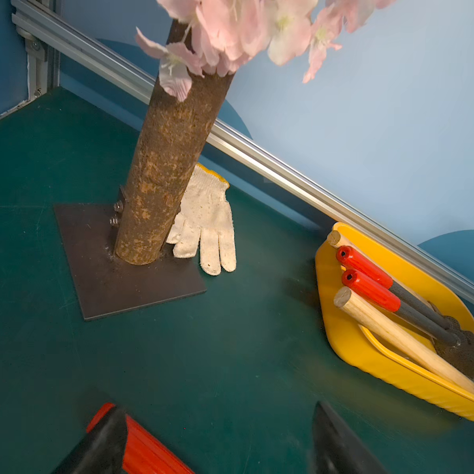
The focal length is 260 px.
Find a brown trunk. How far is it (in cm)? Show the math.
Pixel: (177, 125)
Edge pixels: (134, 151), (191, 172)
Size in the image = sqrt((191 - 134)^2 + (172 - 151)^2) = 61 px
Real size: about 4.9 cm
Depth = focal length * real size / size in the image = 260 * 4.9 / 61 = 20.9 cm
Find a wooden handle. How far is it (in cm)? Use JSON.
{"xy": [348, 300], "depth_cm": 29.8}
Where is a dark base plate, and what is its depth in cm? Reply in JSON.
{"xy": [117, 287], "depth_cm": 27.3}
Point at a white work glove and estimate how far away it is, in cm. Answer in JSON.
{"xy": [204, 224], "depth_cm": 39.0}
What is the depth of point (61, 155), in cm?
34.9
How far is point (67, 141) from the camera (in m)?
0.370
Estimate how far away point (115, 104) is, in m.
0.449
